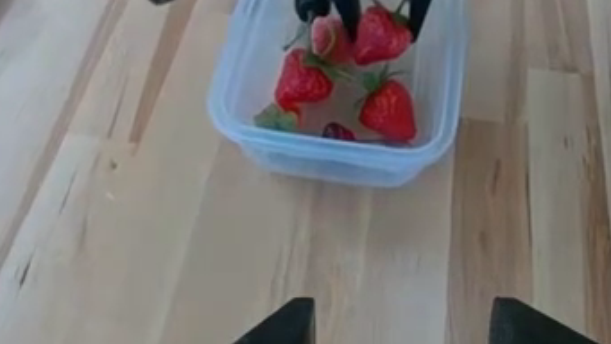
**Question:** How far into the scene is the spot at [395, 337], counting from the camera? Measure in centimetres.
**Answer:** 26.8 cm.

**Question:** Does the gap between the lens and the spot at [131, 321] exceed 12 cm?
**Answer:** Yes.

**Question:** Tell me which of the spot at [599, 90] and the spot at [140, 312] sits nearer to the lens.
**Answer:** The spot at [140, 312].

**Question:** What depth does the camera see the spot at [558, 149] at? Measure in centimetres.
**Answer:** 32.5 cm.

**Question:** What is the depth value of the spot at [88, 36]? Measure in centimetres.
**Answer:** 37.9 cm.

**Question:** What's the distance from my viewpoint to the spot at [529, 120]? Measure in centimetres.
**Answer:** 33.7 cm.

**Question:** Find the distance between the spot at [558, 149] and the spot at [88, 36]. Measure in centimetres.
**Answer:** 29.1 cm.

**Question:** Roughly how far is the spot at [395, 337] from the spot at [529, 120] in the actual scene? Measure in centimetres.
**Answer:** 15.7 cm.

